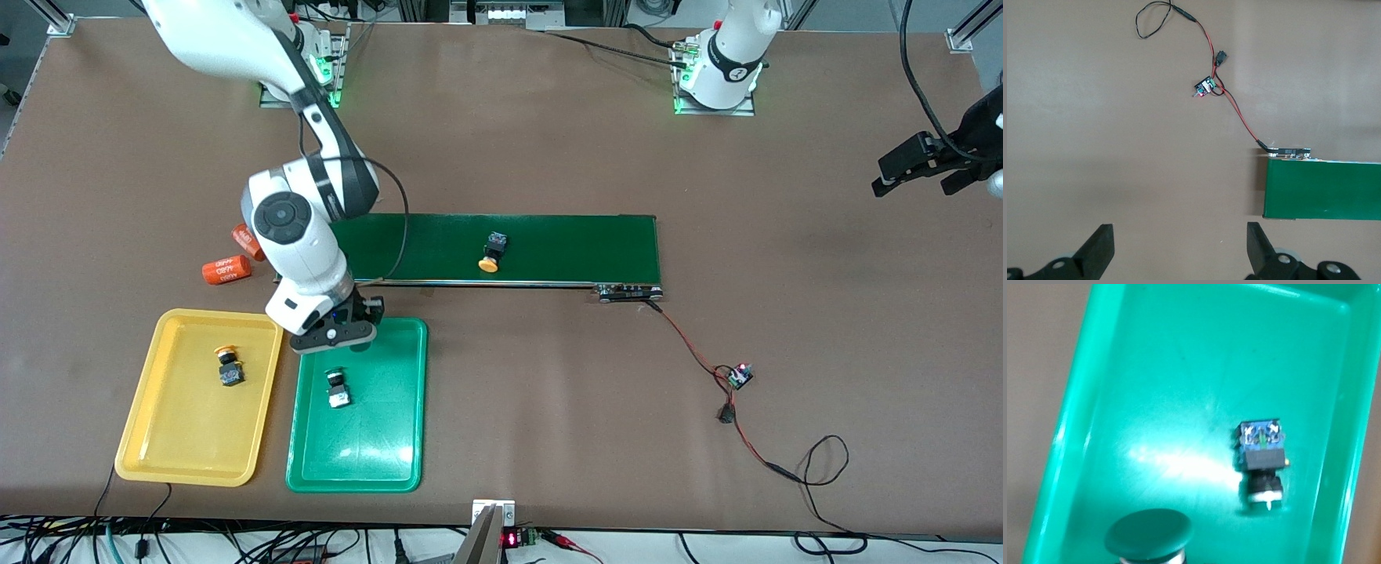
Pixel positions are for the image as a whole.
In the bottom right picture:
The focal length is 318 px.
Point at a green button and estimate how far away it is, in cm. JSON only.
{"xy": [1149, 545], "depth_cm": 13.5}
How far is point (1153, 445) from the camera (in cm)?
28.2
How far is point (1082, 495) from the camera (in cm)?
27.6
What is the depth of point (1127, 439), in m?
0.282
